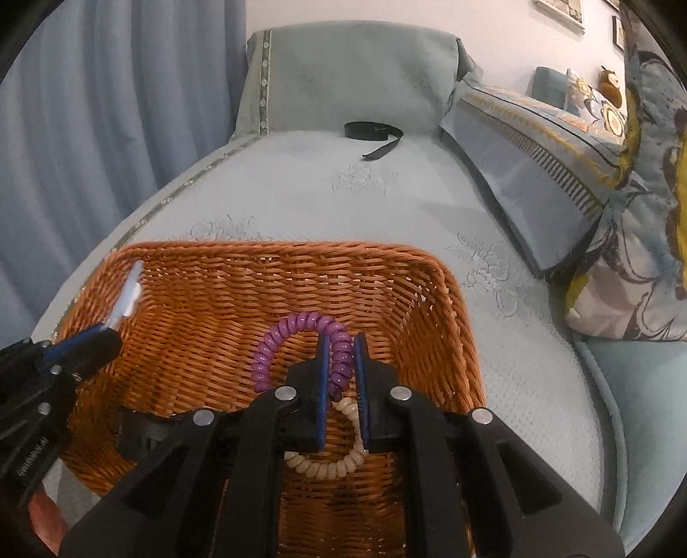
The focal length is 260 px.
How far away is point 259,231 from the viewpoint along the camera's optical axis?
1.016ft

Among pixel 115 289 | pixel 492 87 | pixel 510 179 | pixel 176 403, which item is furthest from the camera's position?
pixel 492 87

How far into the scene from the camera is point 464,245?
12.01 inches

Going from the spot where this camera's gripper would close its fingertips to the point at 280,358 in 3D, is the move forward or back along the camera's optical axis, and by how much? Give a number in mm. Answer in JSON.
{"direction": "forward", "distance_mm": 44}

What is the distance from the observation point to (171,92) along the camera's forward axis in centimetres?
47.0

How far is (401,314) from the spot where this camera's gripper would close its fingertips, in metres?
0.07

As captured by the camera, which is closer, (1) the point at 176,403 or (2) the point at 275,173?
(1) the point at 176,403

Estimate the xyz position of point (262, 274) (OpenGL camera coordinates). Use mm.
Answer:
(-57, 3, -183)

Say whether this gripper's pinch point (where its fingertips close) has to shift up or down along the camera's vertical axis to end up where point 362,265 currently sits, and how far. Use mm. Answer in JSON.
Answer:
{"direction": "up", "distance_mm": 45}

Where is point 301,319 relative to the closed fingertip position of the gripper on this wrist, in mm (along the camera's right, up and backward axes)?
(-22, 16, -3)

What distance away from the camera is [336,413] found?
0.472 feet

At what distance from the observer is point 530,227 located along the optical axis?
11.76 inches

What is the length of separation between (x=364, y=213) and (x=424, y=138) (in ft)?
1.95

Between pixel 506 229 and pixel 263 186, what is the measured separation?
1.336 feet

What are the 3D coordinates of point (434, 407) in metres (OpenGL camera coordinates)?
(0.029, -0.040, -0.072)

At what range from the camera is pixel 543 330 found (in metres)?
0.21

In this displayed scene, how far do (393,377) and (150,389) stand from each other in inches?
6.94

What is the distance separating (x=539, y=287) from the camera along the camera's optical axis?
0.26 meters

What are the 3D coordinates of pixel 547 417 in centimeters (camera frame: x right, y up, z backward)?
(17.0, -11.5, -14.6)

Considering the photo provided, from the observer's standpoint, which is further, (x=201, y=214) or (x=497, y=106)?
(x=497, y=106)

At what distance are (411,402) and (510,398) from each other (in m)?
0.15

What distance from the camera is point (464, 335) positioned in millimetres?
125

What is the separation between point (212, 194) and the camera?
1.345 feet

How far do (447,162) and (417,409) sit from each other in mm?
642

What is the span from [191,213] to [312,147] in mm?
374

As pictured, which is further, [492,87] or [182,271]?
[492,87]

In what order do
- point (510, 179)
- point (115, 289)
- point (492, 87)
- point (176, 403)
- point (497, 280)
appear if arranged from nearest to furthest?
point (176, 403), point (115, 289), point (497, 280), point (510, 179), point (492, 87)
